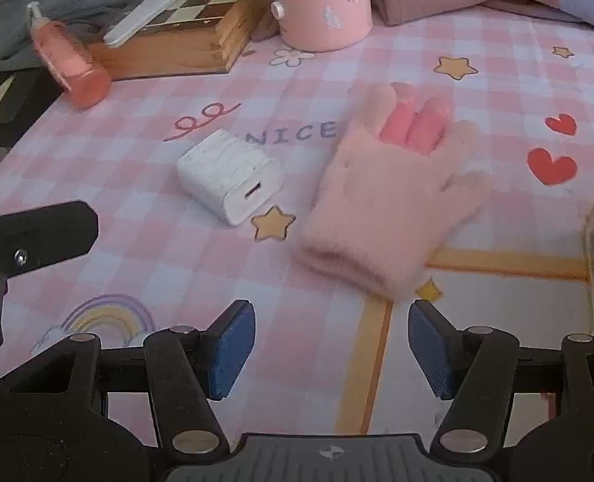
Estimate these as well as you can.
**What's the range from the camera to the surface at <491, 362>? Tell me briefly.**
From the lens, the surface at <491, 362> is about 3.1 in away.

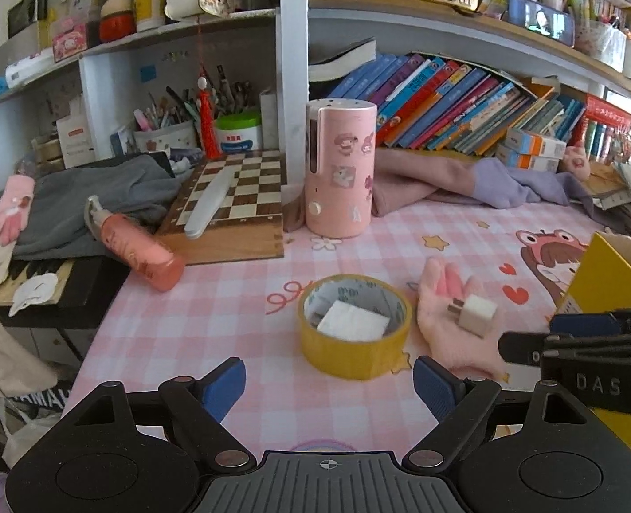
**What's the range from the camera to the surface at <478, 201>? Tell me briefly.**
From the lens, the surface at <478, 201> is about 19.4 in away.

